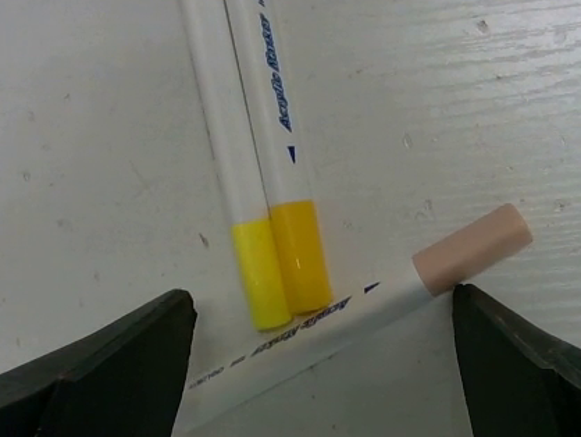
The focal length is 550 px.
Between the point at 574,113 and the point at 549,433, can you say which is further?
the point at 574,113

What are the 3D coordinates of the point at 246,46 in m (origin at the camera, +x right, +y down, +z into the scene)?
(-0.012, -0.050, 0.161)

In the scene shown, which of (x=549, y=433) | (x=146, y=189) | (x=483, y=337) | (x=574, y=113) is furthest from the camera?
(x=146, y=189)

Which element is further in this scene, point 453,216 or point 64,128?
point 64,128

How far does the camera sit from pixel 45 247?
18.4 centimetres

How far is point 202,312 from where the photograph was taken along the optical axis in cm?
16.9

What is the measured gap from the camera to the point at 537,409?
0.08m

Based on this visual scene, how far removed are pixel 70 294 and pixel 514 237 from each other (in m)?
0.14

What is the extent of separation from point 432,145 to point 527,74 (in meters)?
0.03

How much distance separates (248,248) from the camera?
0.511ft

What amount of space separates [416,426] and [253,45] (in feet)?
0.39

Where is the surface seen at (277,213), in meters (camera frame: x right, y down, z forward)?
(-0.003, -0.001, 0.156)

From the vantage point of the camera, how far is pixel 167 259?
172mm

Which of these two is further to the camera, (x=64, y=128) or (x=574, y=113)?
(x=64, y=128)

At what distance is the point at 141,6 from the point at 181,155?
0.05 meters

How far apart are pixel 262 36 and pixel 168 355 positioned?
9.1 cm

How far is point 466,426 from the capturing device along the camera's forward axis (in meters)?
0.15

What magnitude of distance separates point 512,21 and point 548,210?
5.1cm

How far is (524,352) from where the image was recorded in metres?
0.09

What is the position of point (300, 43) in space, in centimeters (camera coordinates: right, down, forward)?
(0.3, -5.0, 15.9)

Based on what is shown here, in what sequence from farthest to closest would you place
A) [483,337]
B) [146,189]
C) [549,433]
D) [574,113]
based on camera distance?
[146,189] > [574,113] > [483,337] > [549,433]

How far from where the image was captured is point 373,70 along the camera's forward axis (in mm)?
153

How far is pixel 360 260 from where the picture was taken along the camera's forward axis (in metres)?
0.15
